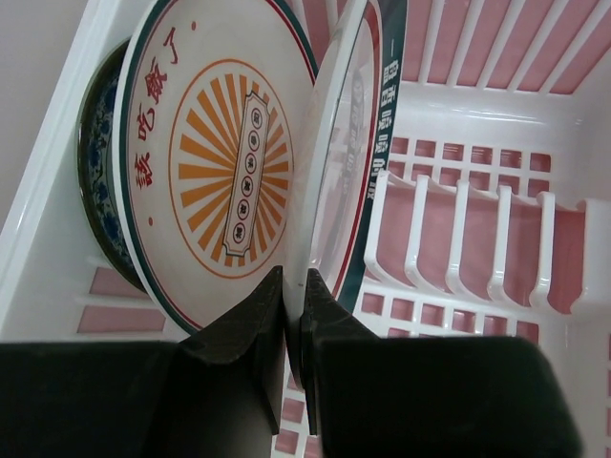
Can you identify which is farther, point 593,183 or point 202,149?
point 593,183

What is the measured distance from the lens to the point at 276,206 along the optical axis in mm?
225

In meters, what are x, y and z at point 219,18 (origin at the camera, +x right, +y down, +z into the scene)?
(-0.038, -0.091, 0.157)

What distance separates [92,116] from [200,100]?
0.05m

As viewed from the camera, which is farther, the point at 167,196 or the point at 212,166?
the point at 212,166

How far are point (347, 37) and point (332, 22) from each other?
0.13 metres

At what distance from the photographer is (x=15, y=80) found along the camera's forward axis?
30.8cm

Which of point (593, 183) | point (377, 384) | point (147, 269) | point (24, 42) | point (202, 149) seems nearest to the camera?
point (377, 384)

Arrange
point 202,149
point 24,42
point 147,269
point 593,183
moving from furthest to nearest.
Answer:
point 24,42 > point 593,183 > point 202,149 > point 147,269

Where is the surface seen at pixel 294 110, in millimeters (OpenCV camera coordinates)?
(-8, -75, 224)

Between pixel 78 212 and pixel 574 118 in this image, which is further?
pixel 574 118

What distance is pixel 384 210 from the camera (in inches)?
10.42

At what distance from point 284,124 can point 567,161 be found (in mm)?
195

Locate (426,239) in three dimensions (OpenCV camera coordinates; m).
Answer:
(0.080, 0.003, 0.254)

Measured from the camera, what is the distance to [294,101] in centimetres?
22.2

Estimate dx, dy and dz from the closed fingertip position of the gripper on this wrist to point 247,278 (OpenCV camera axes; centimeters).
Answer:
(-2.7, 0.8, 5.6)

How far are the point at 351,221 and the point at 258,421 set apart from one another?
165 mm

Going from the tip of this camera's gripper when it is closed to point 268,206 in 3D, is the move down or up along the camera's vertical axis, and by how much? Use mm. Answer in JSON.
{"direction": "up", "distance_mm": 32}

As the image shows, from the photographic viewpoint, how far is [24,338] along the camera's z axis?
6.21 inches

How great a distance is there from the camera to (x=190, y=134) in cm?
15.8

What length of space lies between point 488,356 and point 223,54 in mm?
173

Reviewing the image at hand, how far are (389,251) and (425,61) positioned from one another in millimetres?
127

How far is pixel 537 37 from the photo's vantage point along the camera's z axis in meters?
0.21

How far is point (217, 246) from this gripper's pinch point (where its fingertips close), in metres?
0.05

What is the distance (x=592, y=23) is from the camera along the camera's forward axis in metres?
0.19

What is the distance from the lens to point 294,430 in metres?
0.24

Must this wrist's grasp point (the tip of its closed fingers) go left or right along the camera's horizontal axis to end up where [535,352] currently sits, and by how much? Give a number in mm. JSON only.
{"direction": "right", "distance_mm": 27}
